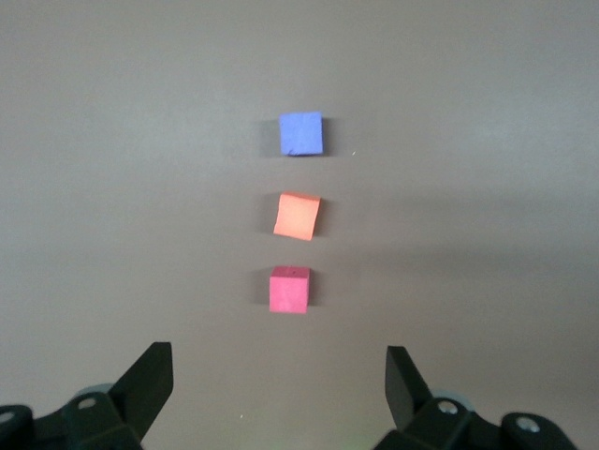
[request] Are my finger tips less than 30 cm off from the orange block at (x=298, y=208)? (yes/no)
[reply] no
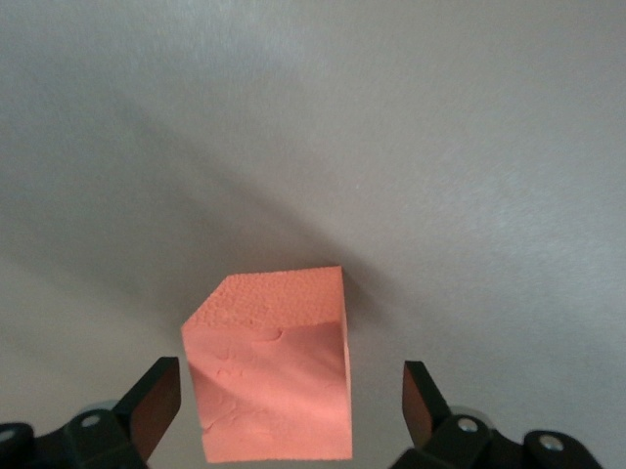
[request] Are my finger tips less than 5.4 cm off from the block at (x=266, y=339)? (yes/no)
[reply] yes
